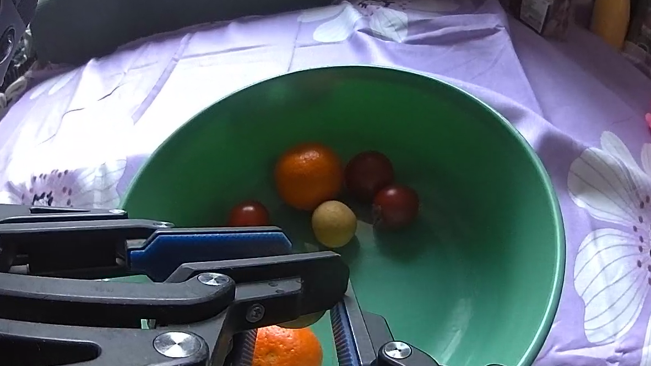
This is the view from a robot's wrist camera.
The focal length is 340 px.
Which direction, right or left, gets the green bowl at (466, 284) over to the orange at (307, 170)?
left

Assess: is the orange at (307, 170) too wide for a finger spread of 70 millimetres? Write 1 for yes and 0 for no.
0

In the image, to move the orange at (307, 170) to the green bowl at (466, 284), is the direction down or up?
down

